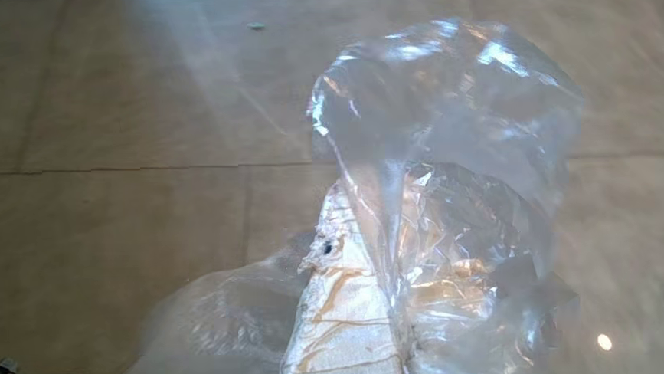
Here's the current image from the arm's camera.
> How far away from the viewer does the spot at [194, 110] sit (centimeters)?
89.1 centimeters
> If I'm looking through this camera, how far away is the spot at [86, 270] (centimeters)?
76.6 centimeters
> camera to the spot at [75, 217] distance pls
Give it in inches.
31.8 inches
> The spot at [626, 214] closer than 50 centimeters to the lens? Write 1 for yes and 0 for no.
0
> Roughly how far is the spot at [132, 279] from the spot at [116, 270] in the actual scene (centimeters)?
3.3 centimeters
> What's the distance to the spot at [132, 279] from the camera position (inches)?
29.7 inches
